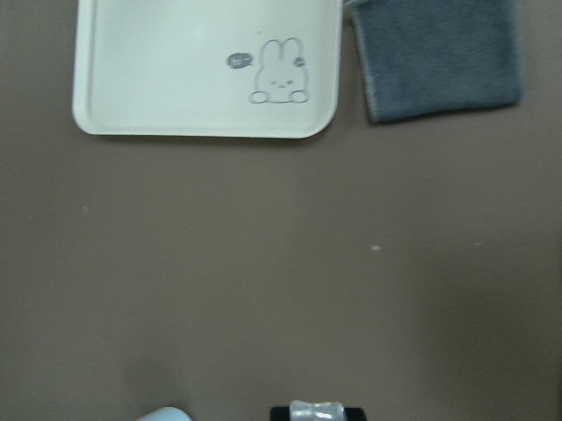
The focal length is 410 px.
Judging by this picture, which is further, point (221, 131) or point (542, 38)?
point (221, 131)

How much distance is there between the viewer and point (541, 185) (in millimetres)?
324

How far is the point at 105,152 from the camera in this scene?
0.465 meters

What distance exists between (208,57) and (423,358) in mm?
356

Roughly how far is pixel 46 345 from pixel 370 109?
0.463 metres

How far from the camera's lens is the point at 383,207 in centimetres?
36.3

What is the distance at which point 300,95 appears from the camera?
388 mm

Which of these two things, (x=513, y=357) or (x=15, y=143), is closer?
(x=513, y=357)

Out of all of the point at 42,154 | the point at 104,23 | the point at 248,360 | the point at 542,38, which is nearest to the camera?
the point at 542,38

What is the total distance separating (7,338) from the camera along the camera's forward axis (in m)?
0.513

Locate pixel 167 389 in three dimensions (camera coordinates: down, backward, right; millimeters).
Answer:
(194, -434, -123)

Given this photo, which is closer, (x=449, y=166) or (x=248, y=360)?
(x=449, y=166)

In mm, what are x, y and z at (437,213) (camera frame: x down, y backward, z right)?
(4, -349, 134)

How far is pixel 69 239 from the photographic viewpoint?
481mm

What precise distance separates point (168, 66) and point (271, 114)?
134 millimetres

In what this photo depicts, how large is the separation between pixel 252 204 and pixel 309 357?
0.513ft

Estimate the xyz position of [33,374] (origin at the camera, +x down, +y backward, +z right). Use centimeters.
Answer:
(20.5, -49.8, -30.6)

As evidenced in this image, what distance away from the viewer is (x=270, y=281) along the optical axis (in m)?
0.398

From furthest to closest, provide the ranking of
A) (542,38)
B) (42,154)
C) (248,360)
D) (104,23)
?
(42,154) > (104,23) > (248,360) > (542,38)

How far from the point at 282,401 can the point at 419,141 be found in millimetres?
275

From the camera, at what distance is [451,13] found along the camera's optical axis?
0.340m

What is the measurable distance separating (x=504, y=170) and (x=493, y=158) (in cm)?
1.3

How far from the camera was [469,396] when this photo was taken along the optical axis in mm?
339
